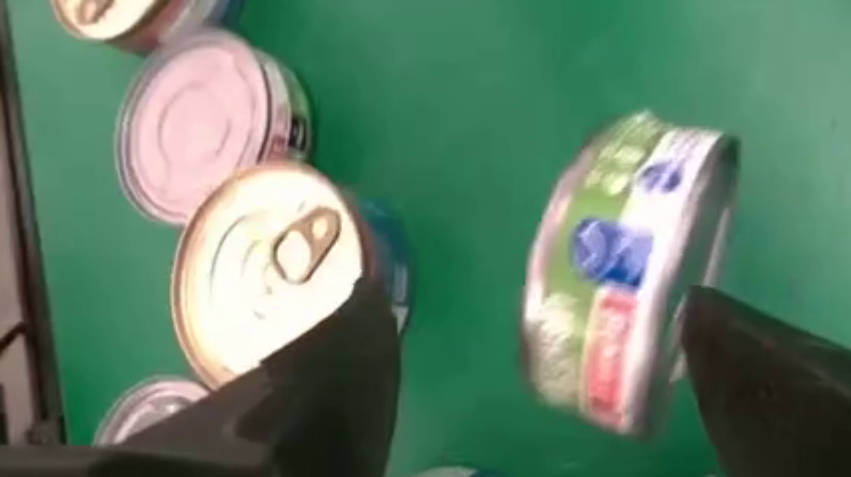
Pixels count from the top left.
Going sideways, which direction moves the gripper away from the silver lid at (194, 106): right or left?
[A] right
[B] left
A
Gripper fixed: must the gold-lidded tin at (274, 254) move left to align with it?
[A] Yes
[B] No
B
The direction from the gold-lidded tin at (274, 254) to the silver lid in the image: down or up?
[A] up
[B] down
A
